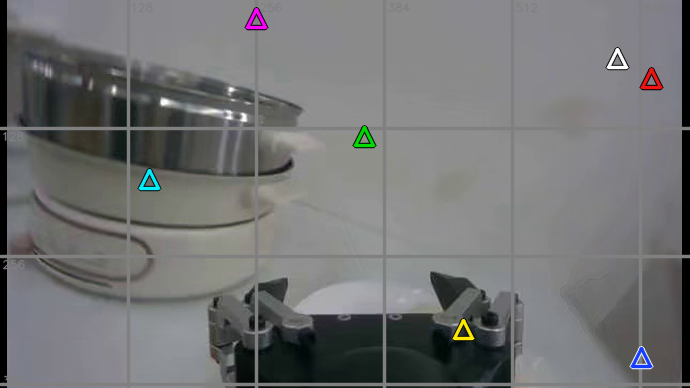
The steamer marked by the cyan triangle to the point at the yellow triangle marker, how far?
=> About 0.27 m
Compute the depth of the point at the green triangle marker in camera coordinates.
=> About 0.73 m
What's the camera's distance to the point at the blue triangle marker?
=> About 0.63 m
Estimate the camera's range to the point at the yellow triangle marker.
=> About 0.15 m
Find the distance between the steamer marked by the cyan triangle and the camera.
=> About 0.30 m
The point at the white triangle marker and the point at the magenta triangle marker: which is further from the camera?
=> The point at the magenta triangle marker
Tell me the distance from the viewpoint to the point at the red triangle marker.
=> About 0.59 m
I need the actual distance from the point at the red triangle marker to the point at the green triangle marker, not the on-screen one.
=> About 0.50 m
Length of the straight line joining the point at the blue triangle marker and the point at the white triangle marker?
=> About 0.53 m
